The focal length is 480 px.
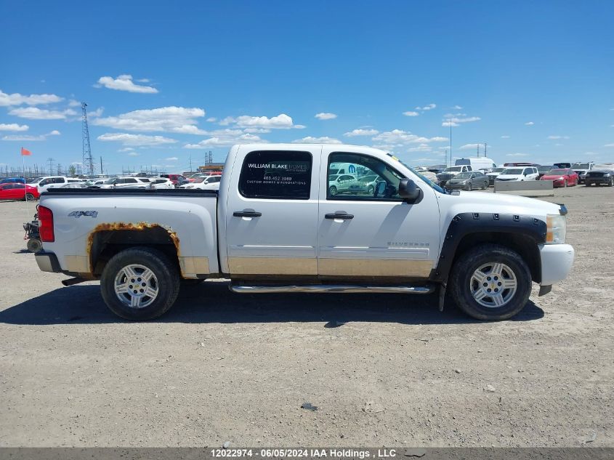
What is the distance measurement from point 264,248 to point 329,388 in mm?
1948

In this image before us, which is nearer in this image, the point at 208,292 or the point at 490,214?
the point at 490,214

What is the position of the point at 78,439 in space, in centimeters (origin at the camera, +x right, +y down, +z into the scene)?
(-151, 138, 320)

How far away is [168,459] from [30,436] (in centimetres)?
105

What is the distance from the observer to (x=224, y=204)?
17.6ft

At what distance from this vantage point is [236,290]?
5.42 m

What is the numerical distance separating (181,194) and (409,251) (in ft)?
8.60

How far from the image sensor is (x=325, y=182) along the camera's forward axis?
17.6 ft

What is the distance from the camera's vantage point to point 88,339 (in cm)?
505

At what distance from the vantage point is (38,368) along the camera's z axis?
4340 mm

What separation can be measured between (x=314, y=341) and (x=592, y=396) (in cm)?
241

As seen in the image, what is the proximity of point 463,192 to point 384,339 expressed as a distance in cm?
219

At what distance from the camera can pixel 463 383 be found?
12.8 ft

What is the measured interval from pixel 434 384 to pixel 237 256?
8.30ft

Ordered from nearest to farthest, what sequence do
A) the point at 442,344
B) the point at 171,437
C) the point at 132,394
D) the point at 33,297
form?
the point at 171,437 → the point at 132,394 → the point at 442,344 → the point at 33,297

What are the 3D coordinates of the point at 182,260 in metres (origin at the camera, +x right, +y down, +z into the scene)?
(-1.41, 0.34, 5.47)

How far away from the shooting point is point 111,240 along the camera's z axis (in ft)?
18.3

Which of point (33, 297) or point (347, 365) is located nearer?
point (347, 365)

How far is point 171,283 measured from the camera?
5516 millimetres

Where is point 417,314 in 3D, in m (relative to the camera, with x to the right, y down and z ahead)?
(1.31, 1.00, 5.74)

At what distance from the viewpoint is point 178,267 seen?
5.73 meters

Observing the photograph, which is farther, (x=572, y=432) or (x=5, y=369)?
(x=5, y=369)

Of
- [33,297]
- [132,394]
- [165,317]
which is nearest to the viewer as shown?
[132,394]
